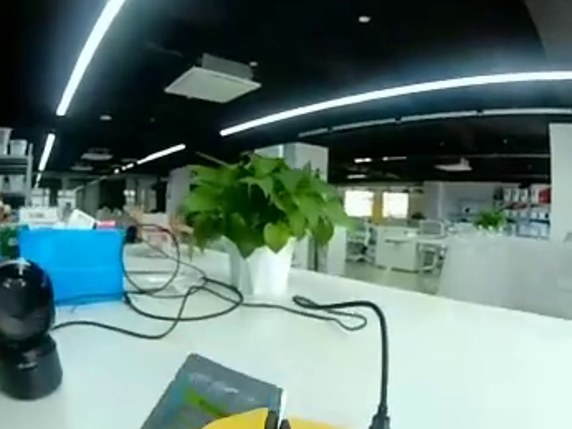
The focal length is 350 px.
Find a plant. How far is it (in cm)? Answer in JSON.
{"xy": [258, 202], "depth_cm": 68.6}
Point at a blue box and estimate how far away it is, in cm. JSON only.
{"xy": [81, 261], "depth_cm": 58.3}
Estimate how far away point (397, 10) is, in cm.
239.4
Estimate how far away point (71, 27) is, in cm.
242.7
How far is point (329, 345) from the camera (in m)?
0.482
